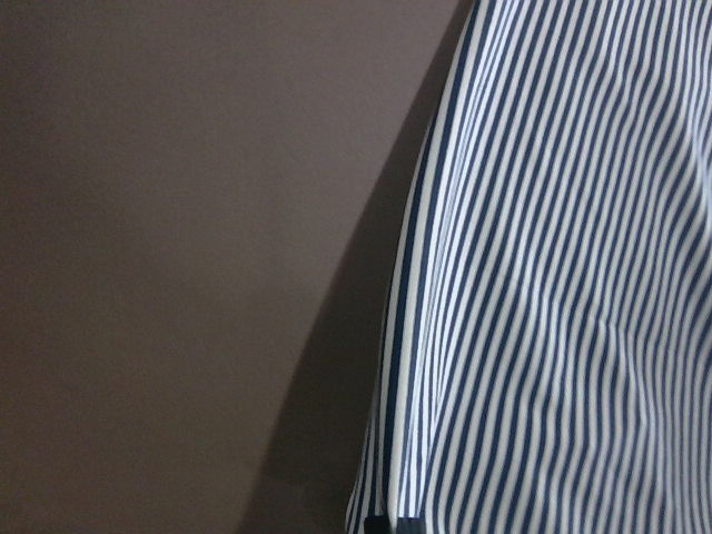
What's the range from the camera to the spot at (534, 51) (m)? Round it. 0.24
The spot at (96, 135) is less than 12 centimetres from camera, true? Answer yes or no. No.
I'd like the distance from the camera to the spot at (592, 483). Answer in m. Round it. 0.23
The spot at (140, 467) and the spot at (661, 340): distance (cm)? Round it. 24
